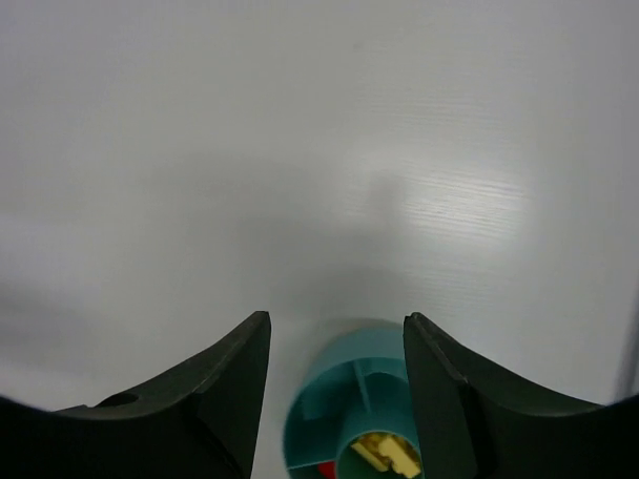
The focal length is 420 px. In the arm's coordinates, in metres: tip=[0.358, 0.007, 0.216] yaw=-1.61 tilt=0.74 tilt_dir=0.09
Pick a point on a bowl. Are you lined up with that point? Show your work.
Bowl: at (316, 419)
Going straight down, the gripper lands at: (368, 249)
Gap right in the image ≈ -0.044 m
Gap up in the image ≈ -0.151 m
Image right, in the arm's axes = (cos(yaw), sin(yaw)) = (cos(-1.61), sin(-1.61)) = (-0.039, -0.999)
Image up, in the arm's axes = (-sin(yaw), cos(yaw)) = (0.999, -0.039)
Move = gap right × image right + gap up × image up = -0.044 × (-0.039, -0.999) + (-0.151) × (0.999, -0.039) = (-0.149, 0.050) m
Goal = tip + move = (0.358, 0.007) + (-0.149, 0.050) = (0.209, 0.057) m
Length of the move = √((-0.149)² + 0.050²) = 0.157 m
Lined up (within 0.02 m)? 0.157 ≥ 0.02, so no
